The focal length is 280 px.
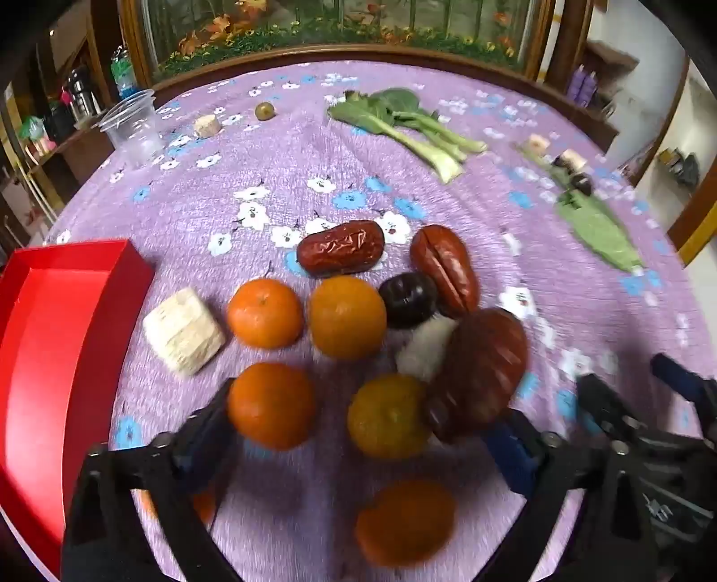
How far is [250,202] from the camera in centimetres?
17.5

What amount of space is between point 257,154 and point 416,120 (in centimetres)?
16.5

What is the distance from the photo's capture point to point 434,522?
67 millimetres

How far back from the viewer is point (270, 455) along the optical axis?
99mm

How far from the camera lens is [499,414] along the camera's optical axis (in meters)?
0.074

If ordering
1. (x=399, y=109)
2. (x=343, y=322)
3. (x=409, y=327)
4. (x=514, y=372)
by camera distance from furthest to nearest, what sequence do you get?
(x=399, y=109) → (x=409, y=327) → (x=343, y=322) → (x=514, y=372)

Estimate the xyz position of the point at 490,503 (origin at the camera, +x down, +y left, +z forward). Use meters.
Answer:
(0.090, -0.059, 0.087)

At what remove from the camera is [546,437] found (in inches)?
2.64

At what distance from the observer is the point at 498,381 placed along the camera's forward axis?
73 millimetres

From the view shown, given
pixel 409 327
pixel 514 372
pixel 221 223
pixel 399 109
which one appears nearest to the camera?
pixel 514 372

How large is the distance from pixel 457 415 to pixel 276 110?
360 millimetres

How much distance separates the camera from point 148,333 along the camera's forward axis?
0.311 feet

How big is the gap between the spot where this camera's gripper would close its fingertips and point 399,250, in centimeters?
7.2

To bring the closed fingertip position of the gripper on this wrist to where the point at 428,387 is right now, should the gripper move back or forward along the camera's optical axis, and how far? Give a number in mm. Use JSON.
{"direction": "back", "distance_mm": 41}

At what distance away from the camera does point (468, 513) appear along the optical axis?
8.6cm

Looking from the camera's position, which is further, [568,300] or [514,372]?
[568,300]

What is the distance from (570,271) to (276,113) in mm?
346

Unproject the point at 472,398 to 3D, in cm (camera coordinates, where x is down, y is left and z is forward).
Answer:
(2.9, -3.5, 7.5)

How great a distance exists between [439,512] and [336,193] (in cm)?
18.7

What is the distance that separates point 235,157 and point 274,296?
0.183 m

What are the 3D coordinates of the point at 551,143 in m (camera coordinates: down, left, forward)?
(-0.237, -0.292, 0.285)

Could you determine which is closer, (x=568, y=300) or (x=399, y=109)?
(x=568, y=300)

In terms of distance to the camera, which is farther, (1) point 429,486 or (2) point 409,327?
(2) point 409,327

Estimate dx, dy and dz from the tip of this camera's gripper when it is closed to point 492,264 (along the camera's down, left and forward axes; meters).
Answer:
(-0.056, -0.078, 0.013)

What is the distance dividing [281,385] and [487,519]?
108mm

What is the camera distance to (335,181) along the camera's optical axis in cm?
18.6

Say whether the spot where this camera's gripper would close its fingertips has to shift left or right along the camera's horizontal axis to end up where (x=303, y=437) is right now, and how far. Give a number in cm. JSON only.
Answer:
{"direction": "left", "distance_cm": 2.0}
